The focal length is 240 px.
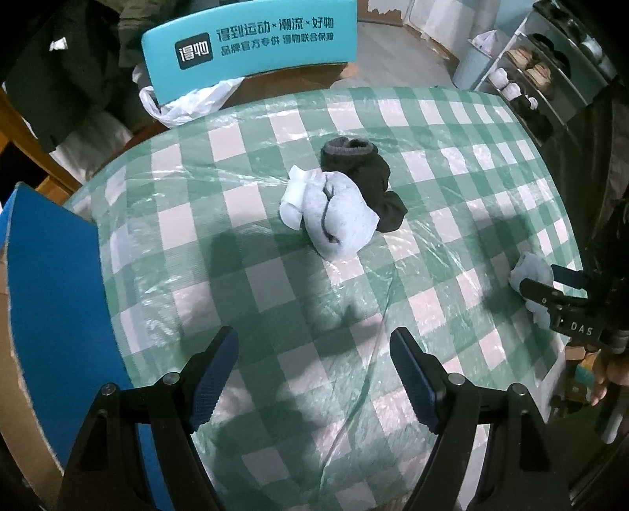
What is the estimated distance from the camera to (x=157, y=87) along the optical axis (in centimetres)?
22.6

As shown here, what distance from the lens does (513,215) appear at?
22.6cm

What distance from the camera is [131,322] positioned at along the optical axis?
148 millimetres

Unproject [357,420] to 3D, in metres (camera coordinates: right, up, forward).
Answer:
(0.035, -0.123, 0.162)

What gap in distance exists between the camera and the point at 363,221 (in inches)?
6.22

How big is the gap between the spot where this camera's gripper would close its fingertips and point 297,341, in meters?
0.05

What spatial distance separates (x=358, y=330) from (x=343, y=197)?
4.00 inches

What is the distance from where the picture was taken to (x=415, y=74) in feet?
2.56

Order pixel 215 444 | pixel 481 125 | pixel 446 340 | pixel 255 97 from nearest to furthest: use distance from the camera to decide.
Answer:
1. pixel 215 444
2. pixel 446 340
3. pixel 481 125
4. pixel 255 97

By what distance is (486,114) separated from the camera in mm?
240

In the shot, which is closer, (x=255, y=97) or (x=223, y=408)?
(x=223, y=408)

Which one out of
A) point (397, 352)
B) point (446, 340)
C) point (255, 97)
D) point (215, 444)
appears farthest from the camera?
point (255, 97)

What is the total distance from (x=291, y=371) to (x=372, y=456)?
0.10 m

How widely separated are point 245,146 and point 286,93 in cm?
27.8

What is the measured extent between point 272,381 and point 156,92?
15.98 inches

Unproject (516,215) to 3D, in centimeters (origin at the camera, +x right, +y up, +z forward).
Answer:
(26.6, 6.4, 22.6)

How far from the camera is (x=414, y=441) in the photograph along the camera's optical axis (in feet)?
0.51

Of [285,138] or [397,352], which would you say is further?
[285,138]

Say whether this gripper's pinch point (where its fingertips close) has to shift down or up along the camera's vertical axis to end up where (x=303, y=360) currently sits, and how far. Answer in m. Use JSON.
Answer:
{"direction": "down", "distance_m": 0.037}

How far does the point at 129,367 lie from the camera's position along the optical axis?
0.14 metres

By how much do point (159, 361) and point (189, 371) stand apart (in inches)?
4.11

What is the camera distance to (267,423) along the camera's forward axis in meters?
0.15

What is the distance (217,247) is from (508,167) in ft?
1.23

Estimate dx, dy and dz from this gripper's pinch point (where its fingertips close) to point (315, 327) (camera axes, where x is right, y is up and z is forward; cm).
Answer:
(0.2, -1.2, 4.8)

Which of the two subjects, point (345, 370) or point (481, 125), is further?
point (481, 125)

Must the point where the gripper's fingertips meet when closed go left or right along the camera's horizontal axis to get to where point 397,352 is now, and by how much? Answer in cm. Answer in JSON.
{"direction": "right", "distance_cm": 3.9}

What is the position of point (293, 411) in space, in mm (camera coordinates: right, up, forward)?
(-15, -111, 159)
